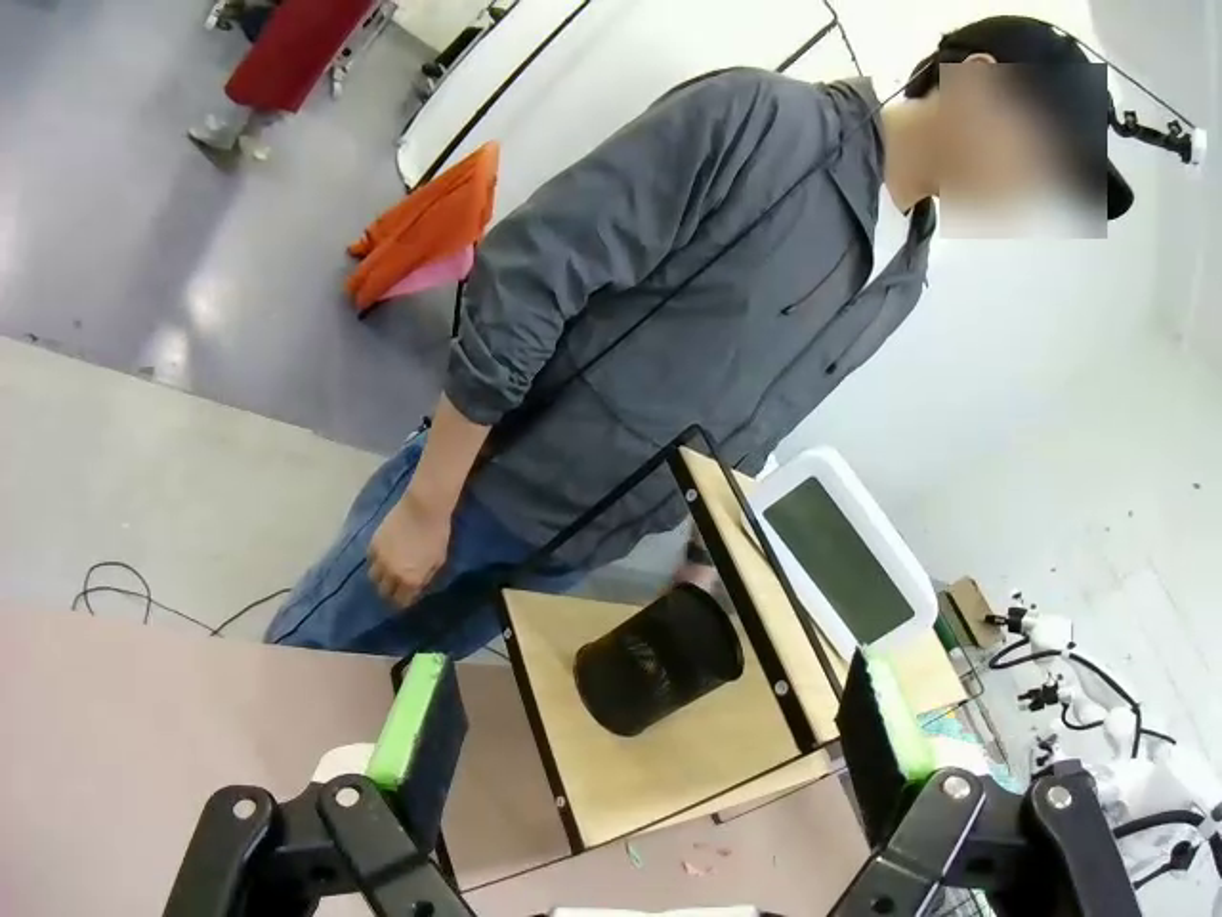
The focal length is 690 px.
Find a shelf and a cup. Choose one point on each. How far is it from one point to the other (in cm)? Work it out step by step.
Shelf: pixel (659, 772), depth: about 49.6 cm
Cup: pixel (659, 660), depth: about 46.7 cm
Offset across the image: about 10.1 cm
Depth offset = 49.6 - 46.7 = 2.9 cm
Total distance = sqrt(offset across the image^2 + depth offset^2) = sqrt(10.1^2 + 2.9^2) = 10.5 cm
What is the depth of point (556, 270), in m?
0.574
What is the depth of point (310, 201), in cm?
256.0
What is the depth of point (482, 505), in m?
0.793
